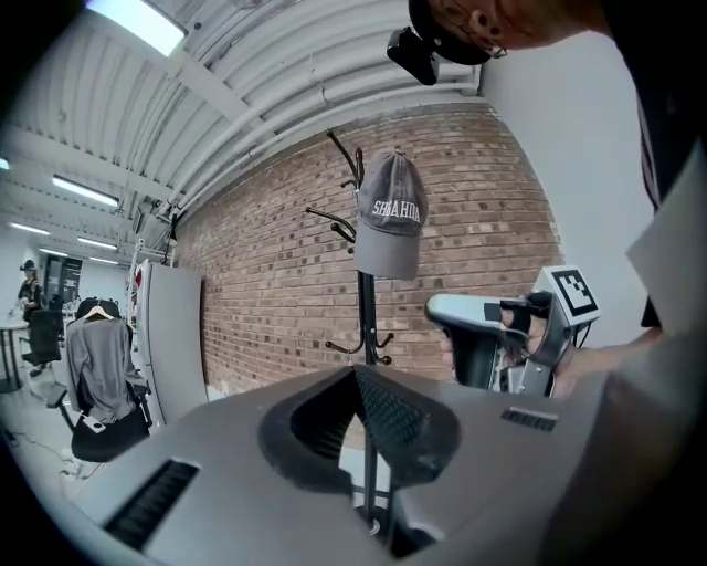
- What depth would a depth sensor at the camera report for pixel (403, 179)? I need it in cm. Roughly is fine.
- 27 cm.
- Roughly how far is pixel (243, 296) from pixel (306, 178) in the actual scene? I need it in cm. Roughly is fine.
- 100 cm.
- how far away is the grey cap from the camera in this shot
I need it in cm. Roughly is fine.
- 28 cm.
